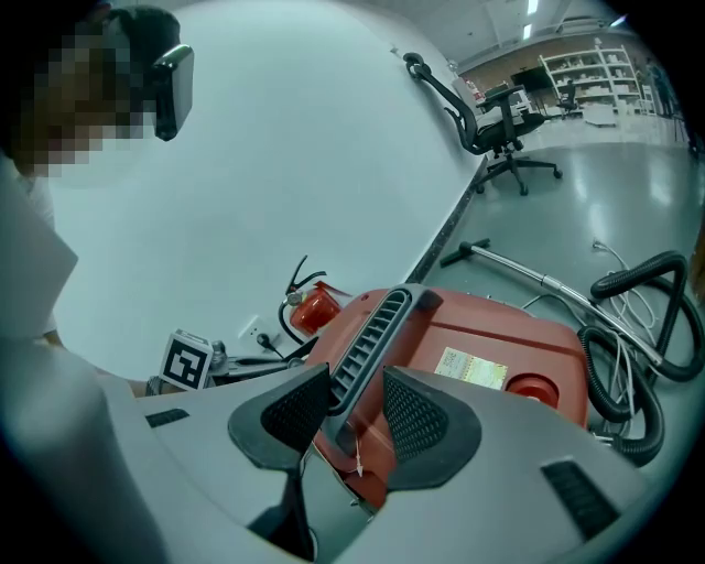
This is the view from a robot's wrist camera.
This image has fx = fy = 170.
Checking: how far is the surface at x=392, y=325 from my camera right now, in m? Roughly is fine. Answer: 0.10 metres
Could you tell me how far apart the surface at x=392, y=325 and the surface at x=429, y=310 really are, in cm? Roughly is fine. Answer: 4 centimetres
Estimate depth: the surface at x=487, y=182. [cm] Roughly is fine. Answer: 105 centimetres
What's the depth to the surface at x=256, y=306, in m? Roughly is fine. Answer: 0.42 metres
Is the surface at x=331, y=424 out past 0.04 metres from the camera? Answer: Yes
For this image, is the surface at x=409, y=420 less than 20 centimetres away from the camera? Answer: Yes
